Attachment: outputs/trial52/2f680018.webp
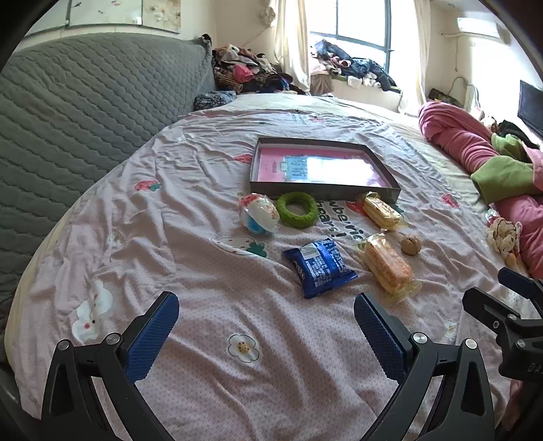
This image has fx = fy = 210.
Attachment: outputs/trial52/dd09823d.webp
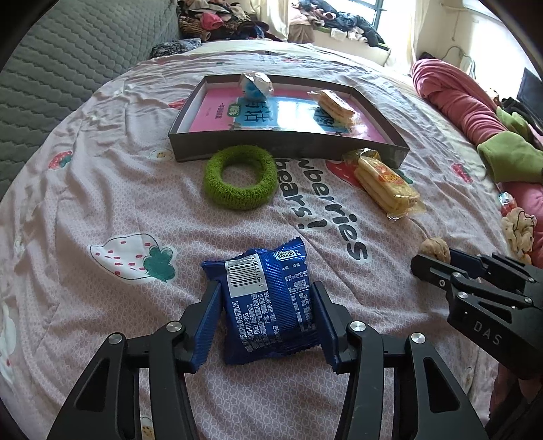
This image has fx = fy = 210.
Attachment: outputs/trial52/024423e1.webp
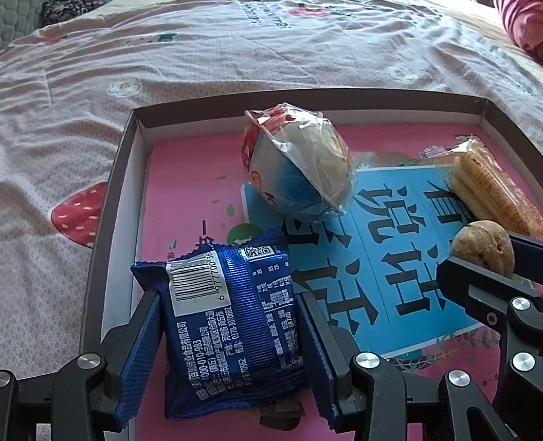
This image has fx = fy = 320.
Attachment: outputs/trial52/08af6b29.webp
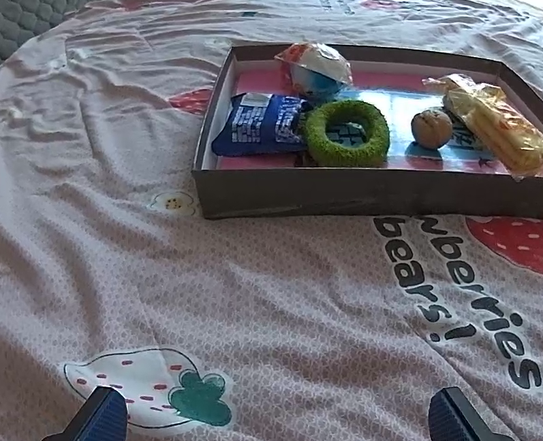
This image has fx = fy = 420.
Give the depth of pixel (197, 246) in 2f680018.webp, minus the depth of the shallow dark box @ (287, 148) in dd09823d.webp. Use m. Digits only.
0.051
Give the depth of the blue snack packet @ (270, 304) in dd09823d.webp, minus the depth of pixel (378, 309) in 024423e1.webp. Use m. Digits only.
-0.031
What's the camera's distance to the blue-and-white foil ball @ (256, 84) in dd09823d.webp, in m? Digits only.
0.261
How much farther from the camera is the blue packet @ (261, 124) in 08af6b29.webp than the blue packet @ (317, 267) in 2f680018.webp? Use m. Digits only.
0.071
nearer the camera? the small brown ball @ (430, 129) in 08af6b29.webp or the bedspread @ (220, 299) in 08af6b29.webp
bedspread
